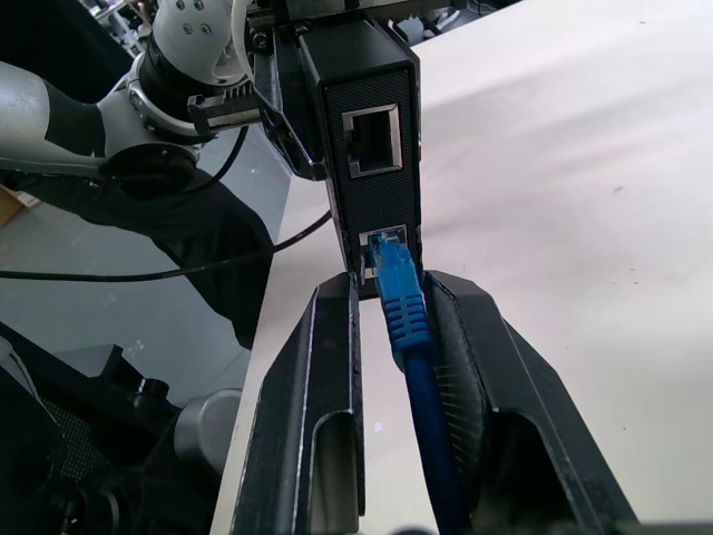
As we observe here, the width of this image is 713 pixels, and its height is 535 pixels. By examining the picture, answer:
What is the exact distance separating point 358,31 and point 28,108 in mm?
234

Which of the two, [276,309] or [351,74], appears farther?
[276,309]

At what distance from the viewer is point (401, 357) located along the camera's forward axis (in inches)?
2.98

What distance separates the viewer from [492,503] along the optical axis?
0.062 meters

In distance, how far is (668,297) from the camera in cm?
18.7

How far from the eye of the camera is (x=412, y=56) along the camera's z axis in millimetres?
96

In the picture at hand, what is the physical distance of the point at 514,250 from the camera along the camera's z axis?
245 millimetres

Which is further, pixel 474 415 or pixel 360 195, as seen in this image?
pixel 360 195

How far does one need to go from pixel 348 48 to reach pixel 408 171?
32mm

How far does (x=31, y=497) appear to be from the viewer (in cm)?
26.6

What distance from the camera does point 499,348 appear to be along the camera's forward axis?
0.220ft

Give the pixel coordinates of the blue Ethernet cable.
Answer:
(403,324)

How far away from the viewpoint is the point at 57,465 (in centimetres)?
28.8

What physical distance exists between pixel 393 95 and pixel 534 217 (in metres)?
0.186

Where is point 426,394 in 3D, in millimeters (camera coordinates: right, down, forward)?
(12, 20, 69)

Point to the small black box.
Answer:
(368, 144)

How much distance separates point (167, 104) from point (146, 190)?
71mm

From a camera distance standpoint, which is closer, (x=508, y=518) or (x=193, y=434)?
(x=508, y=518)

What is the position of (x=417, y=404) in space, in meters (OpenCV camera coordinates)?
(0.011, 0.022, 0.070)
